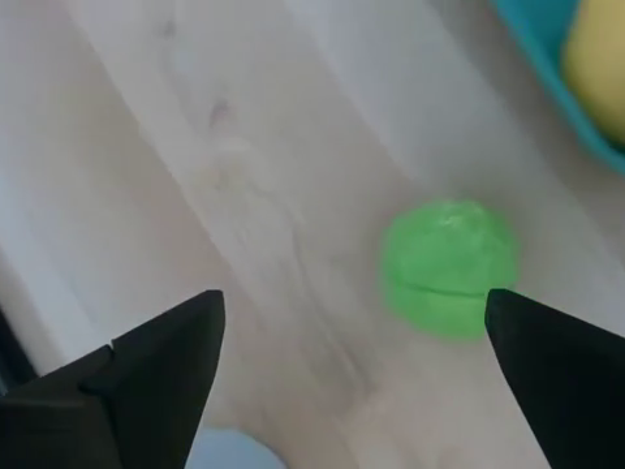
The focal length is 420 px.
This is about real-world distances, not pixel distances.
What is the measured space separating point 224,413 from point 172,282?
0.073 meters

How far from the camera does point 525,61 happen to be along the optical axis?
0.155 metres

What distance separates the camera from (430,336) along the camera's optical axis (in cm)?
17.8

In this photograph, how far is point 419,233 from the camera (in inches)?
5.51

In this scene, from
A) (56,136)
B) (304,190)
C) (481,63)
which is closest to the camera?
(481,63)

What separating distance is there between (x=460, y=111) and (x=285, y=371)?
0.140 meters

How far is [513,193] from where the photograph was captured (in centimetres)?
16.2

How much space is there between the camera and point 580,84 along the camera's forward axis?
12.2 centimetres

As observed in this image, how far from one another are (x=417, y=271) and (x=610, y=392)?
75 millimetres

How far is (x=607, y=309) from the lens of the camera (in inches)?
6.10

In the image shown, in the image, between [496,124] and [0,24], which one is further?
[0,24]

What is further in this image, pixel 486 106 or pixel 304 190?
pixel 304 190

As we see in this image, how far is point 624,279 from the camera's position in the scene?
0.152 meters

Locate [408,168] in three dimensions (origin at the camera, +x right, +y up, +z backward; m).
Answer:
(0.040, 0.027, -0.174)

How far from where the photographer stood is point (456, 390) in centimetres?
17.7

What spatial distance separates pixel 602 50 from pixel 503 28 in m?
0.050

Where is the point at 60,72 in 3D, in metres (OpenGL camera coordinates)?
(-0.135, 0.087, -0.228)

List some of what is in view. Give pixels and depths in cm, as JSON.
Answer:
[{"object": "lime-green ball", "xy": [448, 266], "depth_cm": 13.5}]
